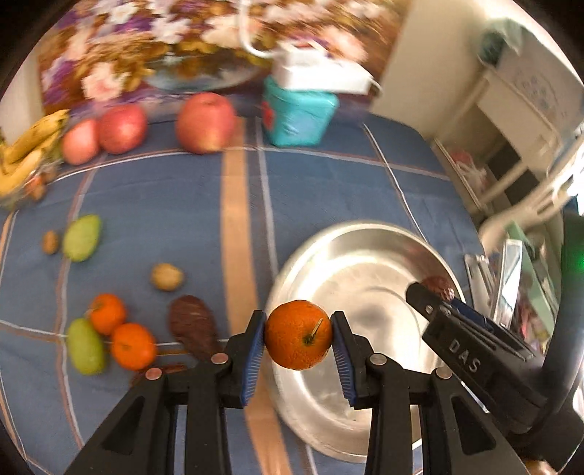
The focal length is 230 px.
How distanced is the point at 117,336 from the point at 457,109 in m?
0.712

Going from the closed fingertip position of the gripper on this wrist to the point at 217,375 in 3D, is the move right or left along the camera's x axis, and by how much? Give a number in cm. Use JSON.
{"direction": "left", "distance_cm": 2.6}

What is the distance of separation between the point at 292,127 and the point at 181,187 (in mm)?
152

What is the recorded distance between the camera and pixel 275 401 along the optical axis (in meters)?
0.134

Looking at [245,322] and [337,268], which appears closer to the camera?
[245,322]

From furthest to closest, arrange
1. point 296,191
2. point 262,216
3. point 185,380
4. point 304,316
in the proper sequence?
point 296,191, point 262,216, point 304,316, point 185,380

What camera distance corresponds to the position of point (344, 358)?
0.081m

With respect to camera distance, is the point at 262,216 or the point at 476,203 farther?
the point at 476,203

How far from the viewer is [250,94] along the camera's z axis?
10.38 inches

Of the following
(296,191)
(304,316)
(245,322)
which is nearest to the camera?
(304,316)

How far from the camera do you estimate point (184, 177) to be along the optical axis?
0.716 feet

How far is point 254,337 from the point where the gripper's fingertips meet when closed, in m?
0.045

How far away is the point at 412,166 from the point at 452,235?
0.462 feet

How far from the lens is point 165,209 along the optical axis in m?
0.198

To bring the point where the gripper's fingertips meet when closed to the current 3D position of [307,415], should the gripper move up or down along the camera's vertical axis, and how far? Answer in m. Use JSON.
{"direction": "down", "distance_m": 0.091}

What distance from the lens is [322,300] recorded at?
0.204 meters

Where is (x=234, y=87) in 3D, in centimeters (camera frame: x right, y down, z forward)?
(-8.8, -24.3, 24.7)

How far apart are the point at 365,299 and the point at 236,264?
0.130 metres

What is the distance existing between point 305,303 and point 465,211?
0.411m

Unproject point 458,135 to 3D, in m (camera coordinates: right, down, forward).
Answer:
(0.419, -0.311, 0.398)

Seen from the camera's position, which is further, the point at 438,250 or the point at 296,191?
the point at 438,250

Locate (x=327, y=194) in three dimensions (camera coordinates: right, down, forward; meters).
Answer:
(0.037, -0.071, 0.250)

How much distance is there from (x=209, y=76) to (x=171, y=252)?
25.1 cm

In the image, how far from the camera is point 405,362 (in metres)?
0.197

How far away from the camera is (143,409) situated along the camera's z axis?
44 millimetres

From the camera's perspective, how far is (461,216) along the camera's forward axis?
325mm

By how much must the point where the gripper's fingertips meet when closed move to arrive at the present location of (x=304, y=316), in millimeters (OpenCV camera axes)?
(5, -7, -29)
